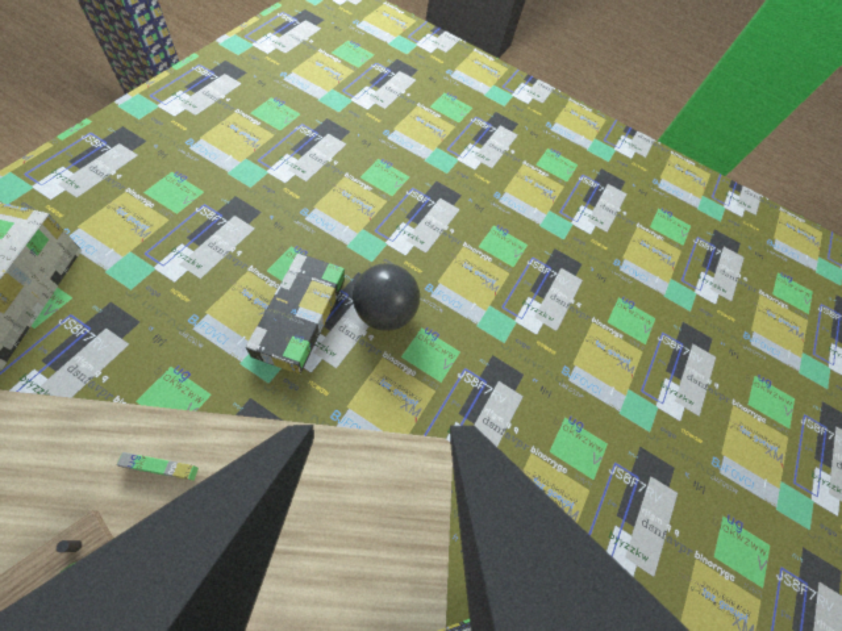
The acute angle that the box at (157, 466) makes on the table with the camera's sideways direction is 9°.
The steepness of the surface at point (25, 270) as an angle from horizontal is 90°.
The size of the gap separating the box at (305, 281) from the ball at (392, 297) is 2 cm.
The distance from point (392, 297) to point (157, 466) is 24 cm.
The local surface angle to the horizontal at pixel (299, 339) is 1°.
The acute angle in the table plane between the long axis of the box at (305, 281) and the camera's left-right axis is 73°.
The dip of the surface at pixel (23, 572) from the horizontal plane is 0°.
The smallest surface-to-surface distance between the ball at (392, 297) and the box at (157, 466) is 19 cm.
